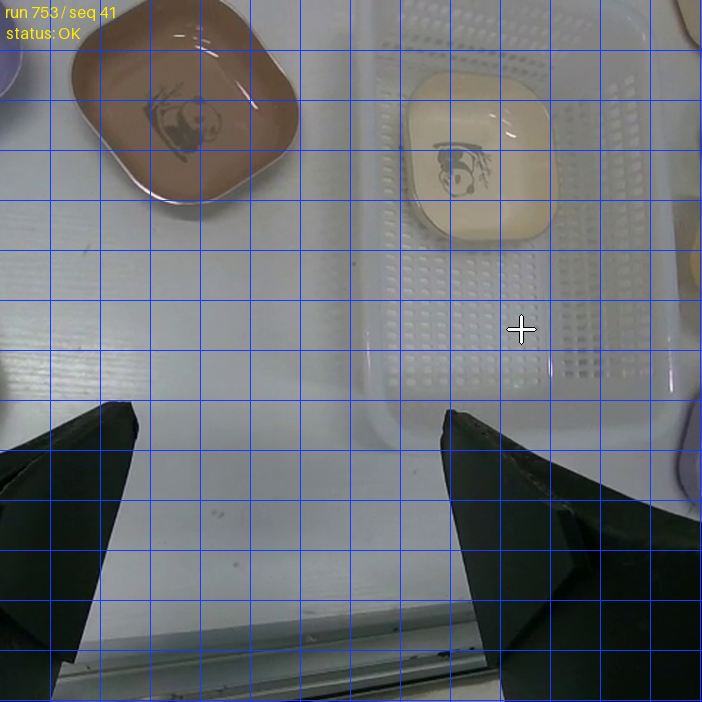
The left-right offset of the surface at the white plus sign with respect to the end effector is 196 mm right.
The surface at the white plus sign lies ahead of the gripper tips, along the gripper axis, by 265 mm.
